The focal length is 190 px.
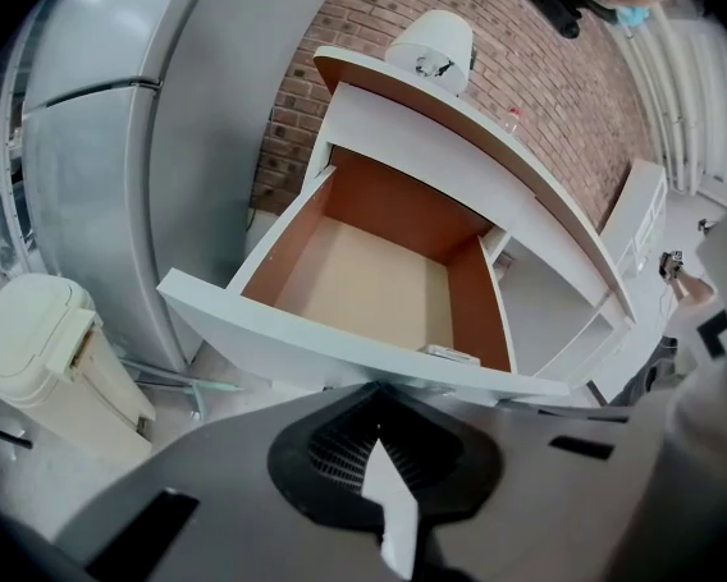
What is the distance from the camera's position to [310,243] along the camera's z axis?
30.9cm

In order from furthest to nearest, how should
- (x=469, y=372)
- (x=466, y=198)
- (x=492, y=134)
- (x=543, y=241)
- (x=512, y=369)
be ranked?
(x=543, y=241), (x=466, y=198), (x=512, y=369), (x=492, y=134), (x=469, y=372)

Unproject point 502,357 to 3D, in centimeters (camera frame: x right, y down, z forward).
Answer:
(16.9, 8.3, 19.8)

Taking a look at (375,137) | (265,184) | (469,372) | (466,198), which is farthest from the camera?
(265,184)

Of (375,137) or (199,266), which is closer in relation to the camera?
(375,137)

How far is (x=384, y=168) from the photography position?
0.855 ft

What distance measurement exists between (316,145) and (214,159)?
35.1cm

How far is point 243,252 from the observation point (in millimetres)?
805

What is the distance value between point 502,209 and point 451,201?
8.3cm

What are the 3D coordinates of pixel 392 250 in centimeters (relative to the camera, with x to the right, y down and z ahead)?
(5.5, -7.9, 36.3)

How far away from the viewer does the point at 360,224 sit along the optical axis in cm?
35.5

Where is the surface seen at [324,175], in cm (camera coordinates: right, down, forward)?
(-5.7, -16.2, 24.6)

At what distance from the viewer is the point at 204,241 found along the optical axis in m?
0.439

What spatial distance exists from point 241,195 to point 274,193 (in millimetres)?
164

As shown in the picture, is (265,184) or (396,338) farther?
(265,184)

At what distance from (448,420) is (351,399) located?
0.148 feet

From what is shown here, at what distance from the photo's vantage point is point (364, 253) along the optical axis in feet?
1.100

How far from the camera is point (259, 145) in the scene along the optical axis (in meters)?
0.544

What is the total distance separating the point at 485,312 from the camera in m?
0.250

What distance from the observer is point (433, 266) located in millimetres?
379

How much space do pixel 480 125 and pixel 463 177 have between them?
0.276 ft

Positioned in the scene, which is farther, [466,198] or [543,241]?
[543,241]

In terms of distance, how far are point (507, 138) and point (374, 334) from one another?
0.293 metres
